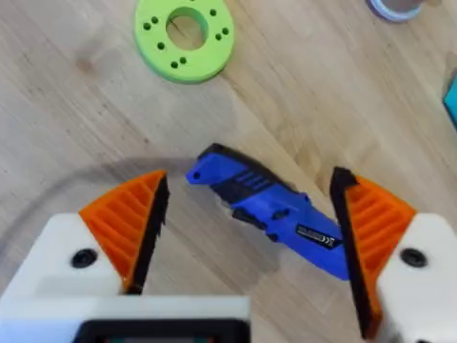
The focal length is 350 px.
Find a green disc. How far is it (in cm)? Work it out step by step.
Pixel: (186, 66)
Opposite edges: (136, 41), (233, 41)
Apparent size = 233 - 136 = 97 px
True size ≈ 8.5 cm
Depth = focal length * true size / apparent size = 350 * 8.5 / 97 = 30.7 cm
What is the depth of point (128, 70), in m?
0.308
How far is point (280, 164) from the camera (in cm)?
35.6
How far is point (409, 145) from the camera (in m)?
0.408
